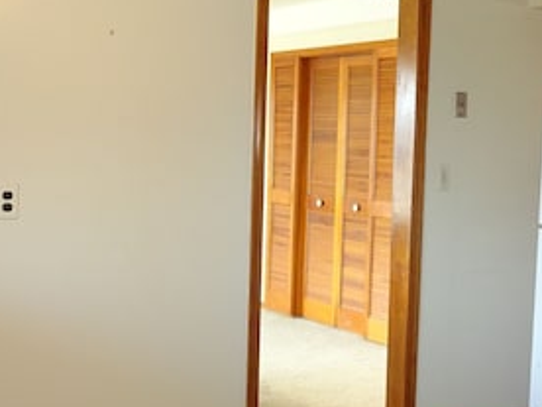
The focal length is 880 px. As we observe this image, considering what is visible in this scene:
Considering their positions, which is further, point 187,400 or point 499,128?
point 499,128

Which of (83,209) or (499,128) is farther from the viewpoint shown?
(499,128)

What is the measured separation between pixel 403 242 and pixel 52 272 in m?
1.62

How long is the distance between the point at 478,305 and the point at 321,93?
285 centimetres

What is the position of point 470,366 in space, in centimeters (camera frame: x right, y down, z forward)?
(96, 79, 418)

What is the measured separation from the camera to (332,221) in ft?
21.3

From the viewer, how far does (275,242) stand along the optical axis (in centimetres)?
707

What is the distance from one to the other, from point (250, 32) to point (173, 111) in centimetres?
45

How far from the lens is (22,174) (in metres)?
3.02

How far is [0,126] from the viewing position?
297cm

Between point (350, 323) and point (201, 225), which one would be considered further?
point (350, 323)

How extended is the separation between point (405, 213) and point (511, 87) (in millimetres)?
861

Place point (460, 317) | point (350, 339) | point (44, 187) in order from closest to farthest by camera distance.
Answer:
point (44, 187), point (460, 317), point (350, 339)

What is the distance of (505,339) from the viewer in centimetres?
430

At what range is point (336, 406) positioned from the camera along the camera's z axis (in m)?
4.63

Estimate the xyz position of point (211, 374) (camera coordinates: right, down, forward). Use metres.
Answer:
(-0.23, 0.66, 3.44)

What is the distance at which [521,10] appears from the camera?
13.9ft

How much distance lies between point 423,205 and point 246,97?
1.04 meters

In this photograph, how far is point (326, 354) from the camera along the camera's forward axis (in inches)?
225

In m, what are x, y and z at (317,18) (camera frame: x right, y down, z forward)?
(0.35, -1.38, 6.61)

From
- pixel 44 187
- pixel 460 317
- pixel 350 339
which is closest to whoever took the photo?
pixel 44 187

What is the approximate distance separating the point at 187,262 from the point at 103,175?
0.47 meters

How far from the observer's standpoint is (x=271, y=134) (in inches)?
280
